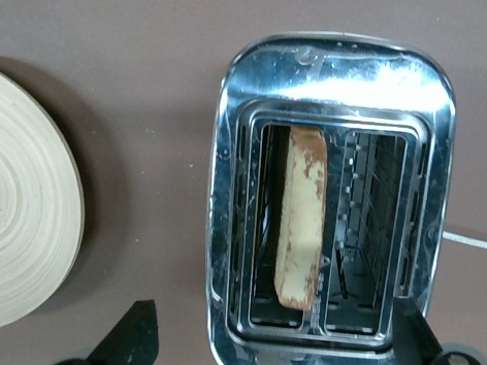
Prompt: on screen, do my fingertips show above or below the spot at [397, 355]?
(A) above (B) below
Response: A

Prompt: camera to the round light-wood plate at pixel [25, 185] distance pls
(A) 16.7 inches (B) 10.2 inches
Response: A

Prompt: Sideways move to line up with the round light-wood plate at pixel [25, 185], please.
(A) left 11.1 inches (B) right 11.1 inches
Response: A

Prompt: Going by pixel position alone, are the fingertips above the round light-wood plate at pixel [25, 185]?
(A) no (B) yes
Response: A

